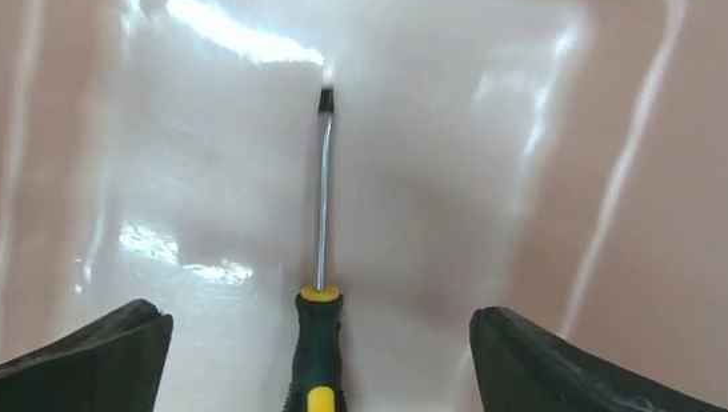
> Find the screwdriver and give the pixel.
<314, 375>
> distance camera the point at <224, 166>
It's roughly 0.206 metres from the lens.
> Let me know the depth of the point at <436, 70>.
0.210 metres.
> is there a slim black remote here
no
